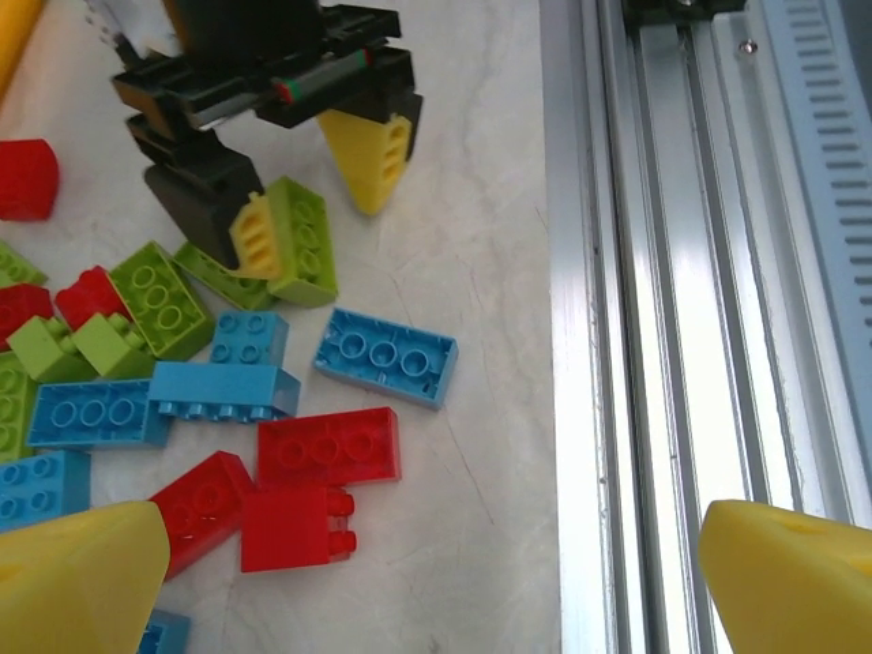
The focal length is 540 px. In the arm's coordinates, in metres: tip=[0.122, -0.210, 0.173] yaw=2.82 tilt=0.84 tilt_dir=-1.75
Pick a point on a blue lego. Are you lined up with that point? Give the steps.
Blue lego: at (98, 414)
Spot straight below the gripper: (486, 536)
Gap right in the picture ~ -0.196 m
Gap up in the picture ~ 0.059 m
Picture right, in the arm's axes = (cos(yaw), sin(yaw)) = (cos(2.82), sin(2.82)) = (-0.949, 0.316)
Picture up, in the arm's axes = (-sin(yaw), cos(yaw)) = (-0.316, -0.949)
Move = gap right * picture right + gap up * picture up = -0.196 * (-0.949, 0.316) + 0.059 * (-0.316, -0.949) = (0.167, -0.118) m
New position = tip + move = (0.122, -0.210) + (0.167, -0.118) = (0.289, -0.328) m
Distance to move = sqrt(0.167**2 + (-0.118)**2) = 0.204 m
Lined up (within 0.02 m)? 0.204 >= 0.02, so no
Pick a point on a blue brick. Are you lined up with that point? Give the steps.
Blue brick: at (371, 353)
Spot straight below the gripper: (486, 536)
Gap right in the picture ~ -0.049 m
Gap up in the picture ~ 0.082 m
Picture right, in the arm's axes = (cos(yaw), sin(yaw)) = (cos(2.82), sin(2.82)) = (-0.949, 0.316)
Picture up, in the arm's axes = (-sin(yaw), cos(yaw)) = (-0.316, -0.949)
Move = gap right * picture right + gap up * picture up = -0.049 * (-0.949, 0.316) + 0.082 * (-0.316, -0.949) = (0.021, -0.093) m
New position = tip + move = (0.122, -0.210) + (0.021, -0.093) = (0.143, -0.303) m
Distance to move = sqrt(0.021**2 + (-0.093)**2) = 0.095 m
Lined up (within 0.02 m)? 0.095 >= 0.02, so no
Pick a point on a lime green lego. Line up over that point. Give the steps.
Lime green lego: at (173, 320)
Spot straight below the gripper: (486, 536)
Gap right in the picture ~ -0.162 m
Gap up in the picture ~ 0.109 m
Picture right, in the arm's axes = (cos(yaw), sin(yaw)) = (cos(2.82), sin(2.82)) = (-0.949, 0.316)
Picture up, in the arm's axes = (-sin(yaw), cos(yaw)) = (-0.316, -0.949)
Move = gap right * picture right + gap up * picture up = -0.162 * (-0.949, 0.316) + 0.109 * (-0.316, -0.949) = (0.119, -0.155) m
New position = tip + move = (0.122, -0.210) + (0.119, -0.155) = (0.241, -0.365) m
Distance to move = sqrt(0.119**2 + (-0.155)**2) = 0.195 m
Lined up before the move (within 0.02 m)? 0.195 >= 0.02, so no
